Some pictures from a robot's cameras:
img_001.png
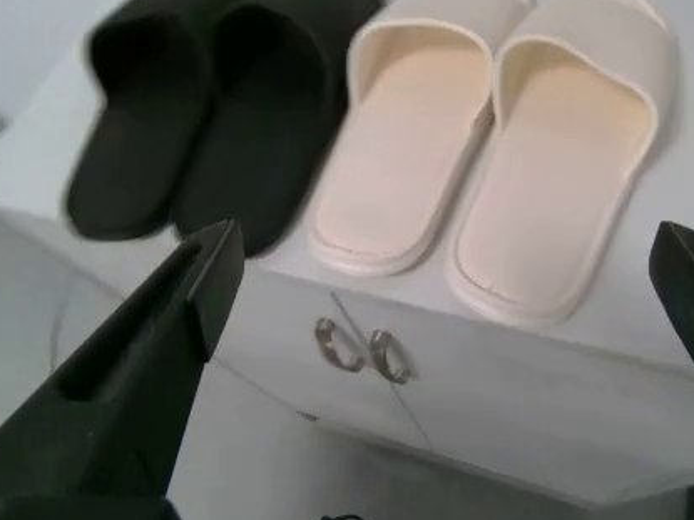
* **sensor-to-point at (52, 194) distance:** 44.0 centimetres.
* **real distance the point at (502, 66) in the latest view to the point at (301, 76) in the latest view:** 15.2 centimetres.
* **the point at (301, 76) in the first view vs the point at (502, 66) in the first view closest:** The point at (502, 66) in the first view.
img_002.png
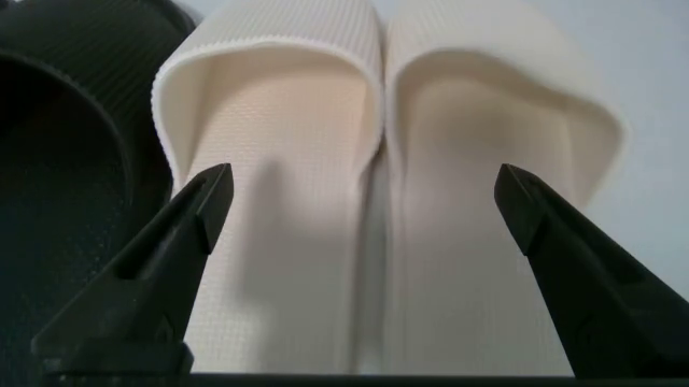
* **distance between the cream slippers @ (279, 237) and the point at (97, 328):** 10.0 centimetres.
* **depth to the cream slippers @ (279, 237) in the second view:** 16.1 centimetres.
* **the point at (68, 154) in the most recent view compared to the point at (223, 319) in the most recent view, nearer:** The point at (223, 319) in the most recent view.
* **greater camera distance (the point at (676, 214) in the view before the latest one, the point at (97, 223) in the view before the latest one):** The point at (97, 223) in the view before the latest one.
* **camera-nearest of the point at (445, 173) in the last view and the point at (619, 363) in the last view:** The point at (619, 363) in the last view.
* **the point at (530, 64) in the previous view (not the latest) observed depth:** 37.5 centimetres.
